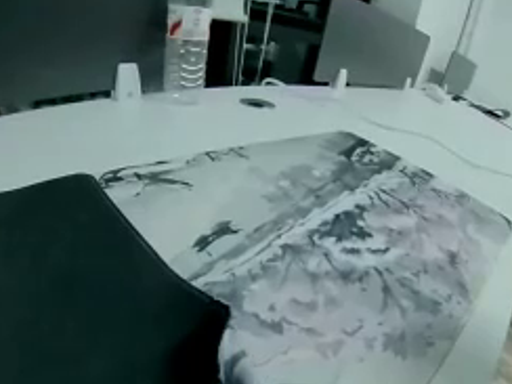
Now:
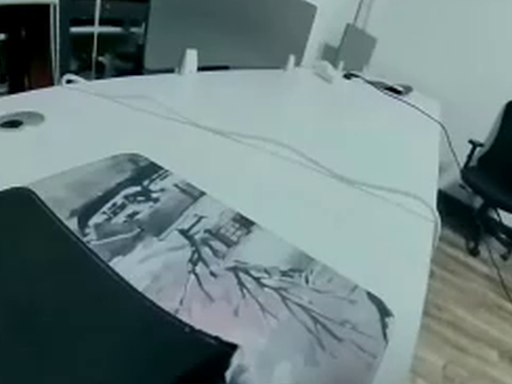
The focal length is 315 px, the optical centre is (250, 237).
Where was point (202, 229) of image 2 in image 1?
[407, 171]
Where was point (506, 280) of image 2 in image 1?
out of view
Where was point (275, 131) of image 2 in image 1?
[419, 132]
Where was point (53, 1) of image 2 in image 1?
[243, 20]
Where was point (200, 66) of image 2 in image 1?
[347, 82]
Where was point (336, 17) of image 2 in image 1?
[442, 45]
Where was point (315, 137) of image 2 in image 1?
[446, 139]
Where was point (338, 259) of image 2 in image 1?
[479, 197]
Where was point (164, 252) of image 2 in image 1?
[396, 176]
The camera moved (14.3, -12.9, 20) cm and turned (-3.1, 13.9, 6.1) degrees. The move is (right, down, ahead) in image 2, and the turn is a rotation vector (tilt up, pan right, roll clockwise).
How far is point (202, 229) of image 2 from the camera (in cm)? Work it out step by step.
Match in image 1: (407, 171)
Lens distortion: too large to triangulate
Estimated depth ≈ 24.9 cm
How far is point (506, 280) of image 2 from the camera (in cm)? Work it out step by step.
Match in image 1: out of view, so can't triangulate
Estimated depth ≈ 181.2 cm
